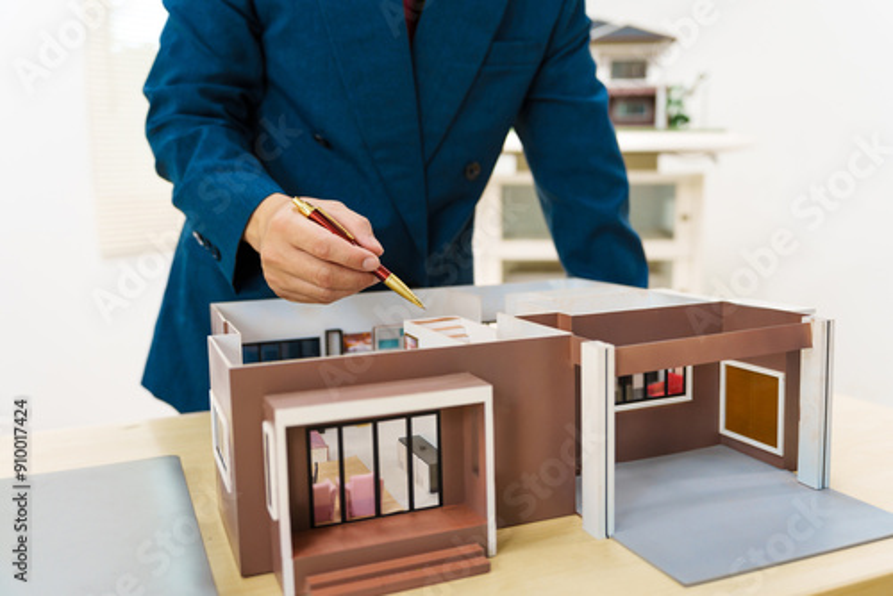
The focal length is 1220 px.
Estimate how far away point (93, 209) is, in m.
2.161
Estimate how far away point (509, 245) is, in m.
2.243
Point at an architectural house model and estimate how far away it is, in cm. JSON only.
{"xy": [631, 74], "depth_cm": 219.4}
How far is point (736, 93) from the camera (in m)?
2.316
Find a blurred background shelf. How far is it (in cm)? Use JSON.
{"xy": [650, 211], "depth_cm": 228.3}
